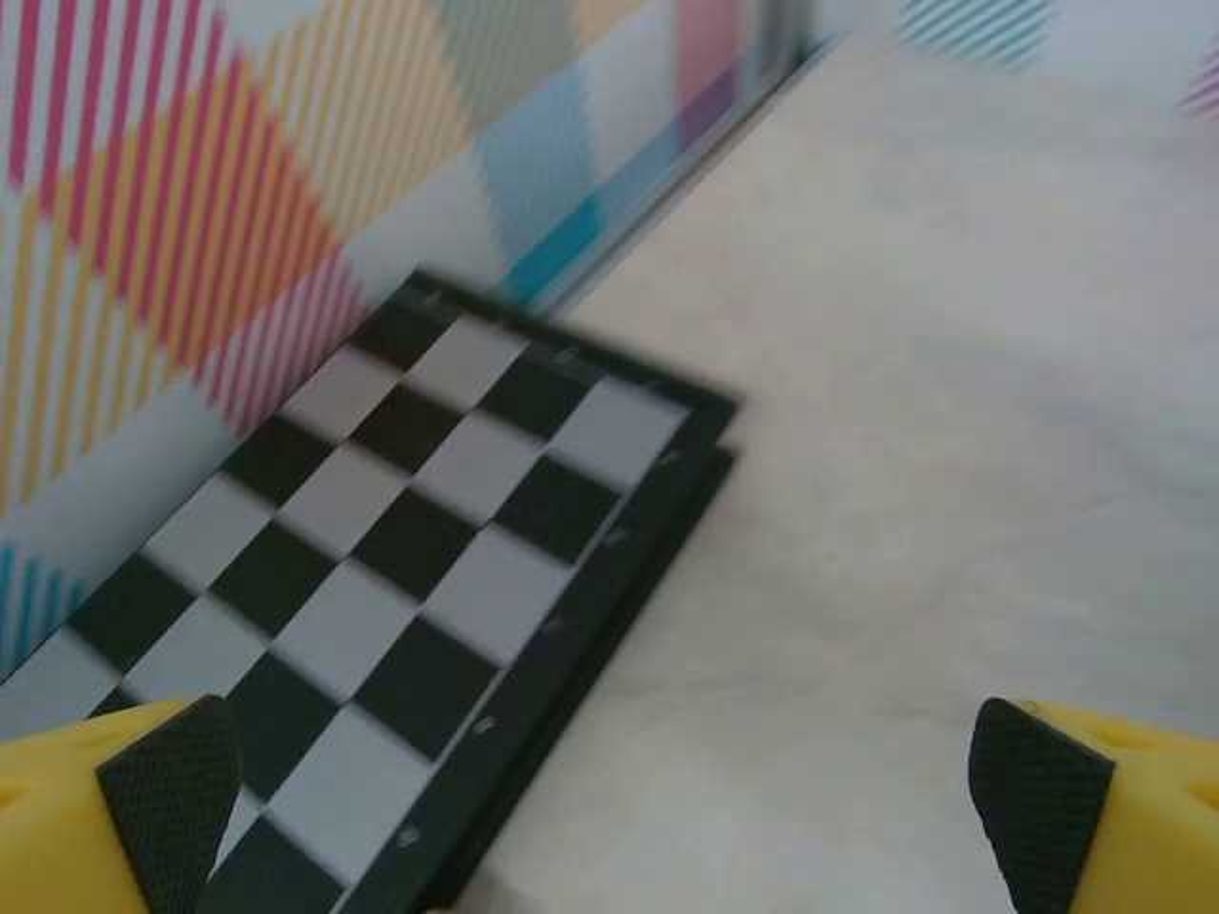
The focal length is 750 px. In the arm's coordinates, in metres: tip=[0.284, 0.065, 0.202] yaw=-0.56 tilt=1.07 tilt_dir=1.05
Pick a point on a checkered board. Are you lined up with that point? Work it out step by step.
Checkered board: at (381, 553)
Spot straight below the gripper: (652, 893)
Offset right in the image ≈ -0.096 m
Offset up in the image ≈ 0.111 m
Image right, in the arm's axes = (cos(yaw), sin(yaw)) = (cos(-0.56), sin(-0.56)) = (0.847, -0.531)
Image up, in the arm's axes = (-sin(yaw), cos(yaw)) = (0.531, 0.847)
Move = offset right · image right + offset up · image up = -0.096 · (0.847, -0.531) + 0.111 · (0.531, 0.847) = (-0.022, 0.145) m
New position = tip + move = (0.284, 0.065) + (-0.022, 0.145) = (0.262, 0.210) m
Length of the move = √((-0.022)² + 0.145²) = 0.147 m
Lined up (within 0.02 m)? 0.147 ≥ 0.02, so no
